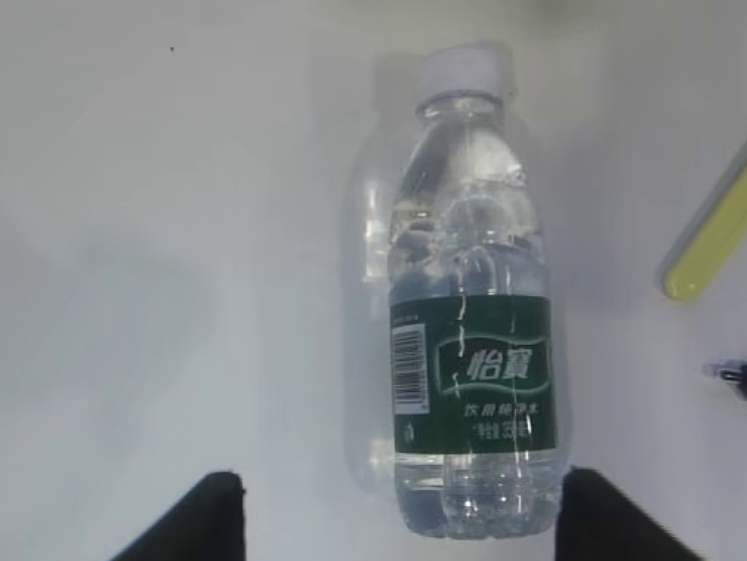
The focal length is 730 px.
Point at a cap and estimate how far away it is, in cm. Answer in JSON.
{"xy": [457, 70], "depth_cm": 27.0}
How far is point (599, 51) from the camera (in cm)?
31.7
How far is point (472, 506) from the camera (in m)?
0.24
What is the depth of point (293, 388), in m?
0.30
